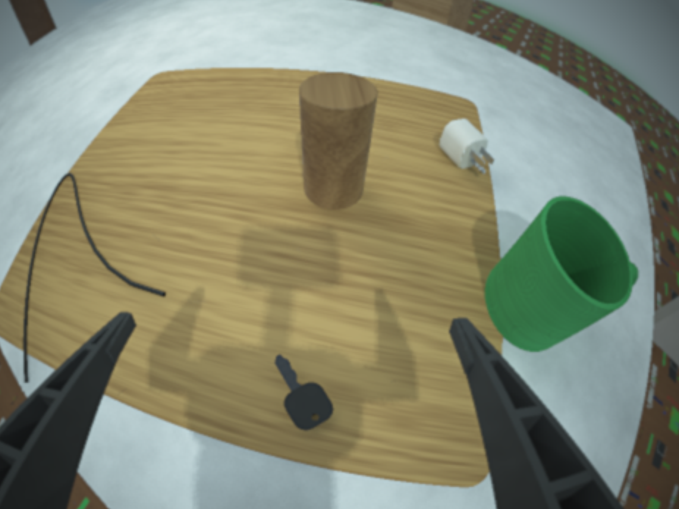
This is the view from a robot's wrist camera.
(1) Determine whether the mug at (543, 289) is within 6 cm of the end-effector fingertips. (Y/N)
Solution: N
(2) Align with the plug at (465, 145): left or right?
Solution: right
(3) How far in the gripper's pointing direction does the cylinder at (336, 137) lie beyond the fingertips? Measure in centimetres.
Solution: approx. 12.2 cm
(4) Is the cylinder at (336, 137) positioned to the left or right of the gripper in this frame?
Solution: right
